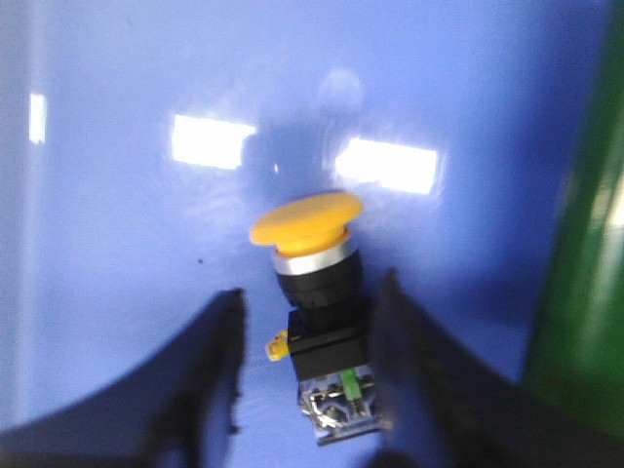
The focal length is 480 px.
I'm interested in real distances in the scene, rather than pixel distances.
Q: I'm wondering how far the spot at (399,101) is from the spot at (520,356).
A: 10.5 centimetres
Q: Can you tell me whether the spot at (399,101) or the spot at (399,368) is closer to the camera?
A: the spot at (399,368)
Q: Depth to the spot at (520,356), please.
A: 18.1 centimetres
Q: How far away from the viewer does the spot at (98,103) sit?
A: 17.1 centimetres
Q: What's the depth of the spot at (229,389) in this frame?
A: 11.0 centimetres
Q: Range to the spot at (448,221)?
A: 17.5 centimetres
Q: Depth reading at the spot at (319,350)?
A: 15.0 centimetres
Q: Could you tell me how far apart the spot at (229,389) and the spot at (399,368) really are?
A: 3.9 centimetres
